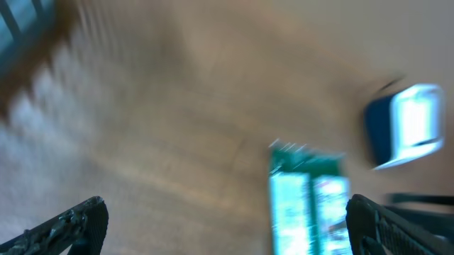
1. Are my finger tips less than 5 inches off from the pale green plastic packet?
Nope
